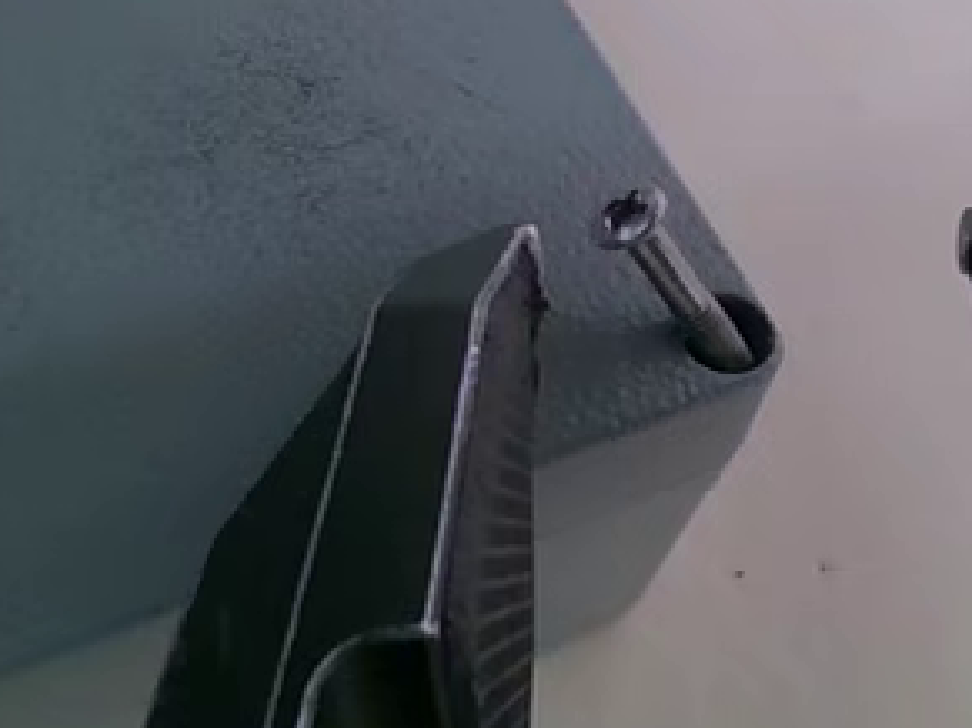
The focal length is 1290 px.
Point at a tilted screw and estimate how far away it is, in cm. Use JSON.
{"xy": [673, 272], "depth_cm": 11.0}
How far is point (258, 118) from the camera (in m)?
0.123
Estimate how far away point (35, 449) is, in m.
0.101
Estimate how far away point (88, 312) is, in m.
0.108
